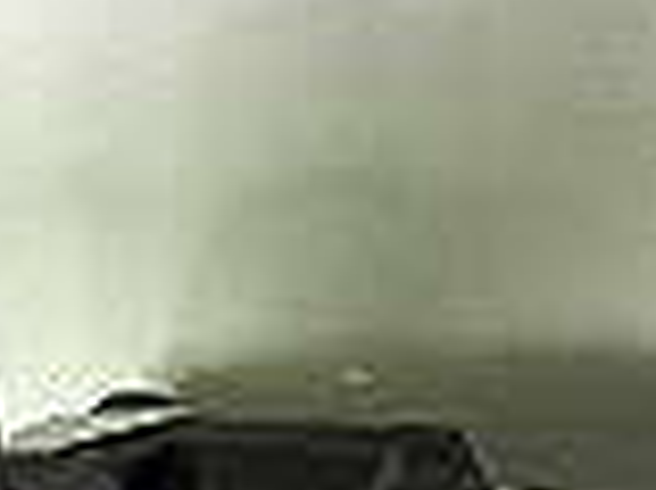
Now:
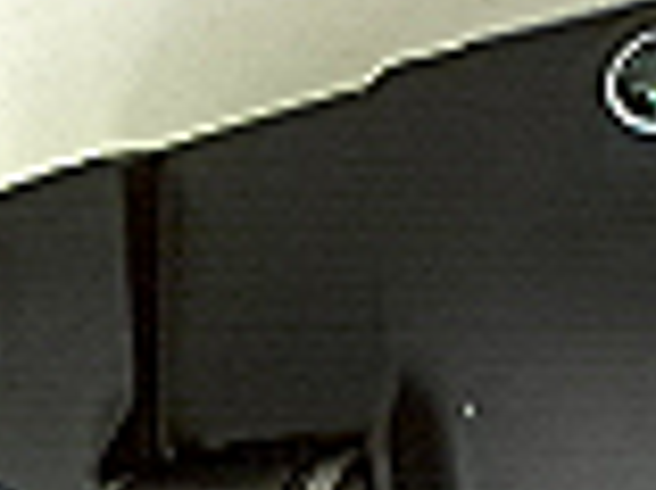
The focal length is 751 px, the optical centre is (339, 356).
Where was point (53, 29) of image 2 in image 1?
[130, 187]
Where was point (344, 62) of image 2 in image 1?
[410, 295]
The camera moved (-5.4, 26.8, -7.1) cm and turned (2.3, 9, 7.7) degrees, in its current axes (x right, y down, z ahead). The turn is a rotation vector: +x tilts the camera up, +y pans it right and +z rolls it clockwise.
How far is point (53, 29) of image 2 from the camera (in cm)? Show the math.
Same point in image 1: (130, 187)
Lens distortion: small
Without the rotation = (130, 187) rotated by (-2.3, -9, -7.7) degrees = (-22, 248)
Shift in y = 248 - 29 = 219 px
Pixels from centre = 248 - 356 = -108 px
Depth = (focal length * move down - pixels from centre * move ahead) / shift = (751 * 26.8 - (-108) * (-7.1)) / 219 = (20126.8 - 766.8) / 219 = 19360 / 219 = 88.4 cm
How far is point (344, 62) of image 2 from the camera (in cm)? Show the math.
Same point in image 1: (410, 295)
Lens distortion: small
Without the rotation = (410, 295) rotated by (-2.3, -9, -7.7) degrees = (285, 324)
Shift in y = 324 - 62 = 262 px
Pixels from centre = 324 - 356 = -32 px
Depth = (focal length * move down - pixels from centre * move ahead) / shift = (751 * 26.8 - (-32) * (-7.1)) / 262 = (20126.8 - 227.2) / 262 = 19899.6 / 262 = 76.0 cm
